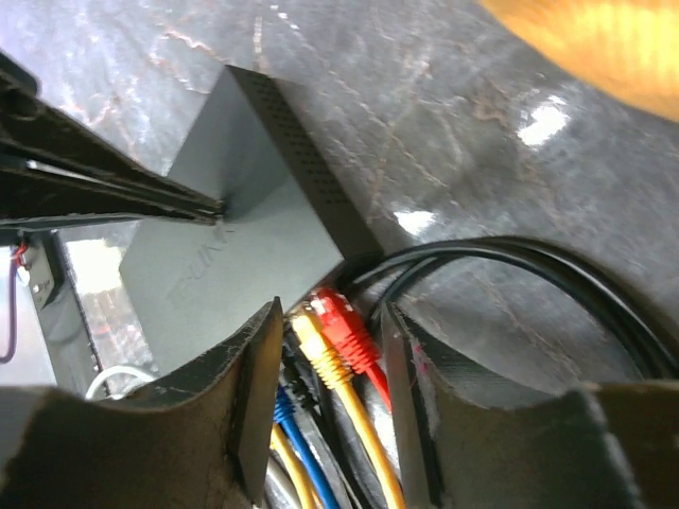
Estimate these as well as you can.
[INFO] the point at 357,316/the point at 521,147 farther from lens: point at 357,316
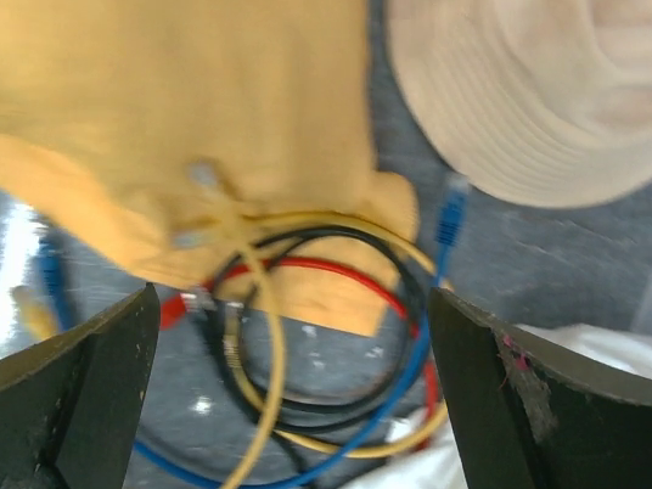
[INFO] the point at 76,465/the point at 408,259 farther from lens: point at 408,259
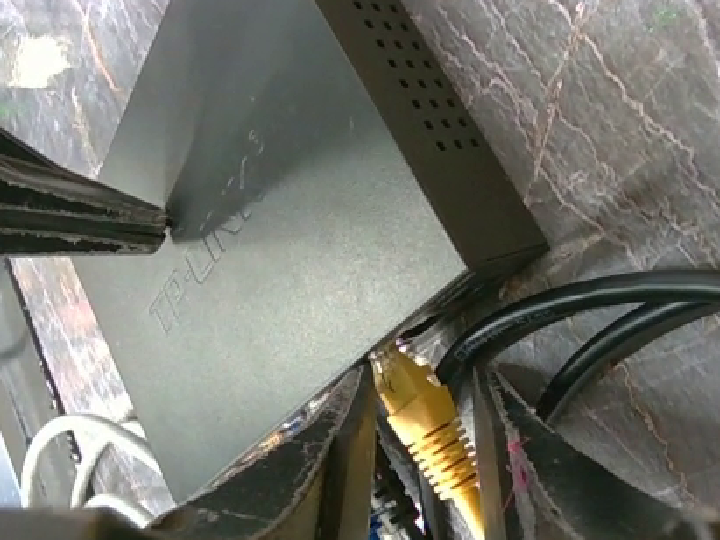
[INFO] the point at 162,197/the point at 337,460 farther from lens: point at 162,197
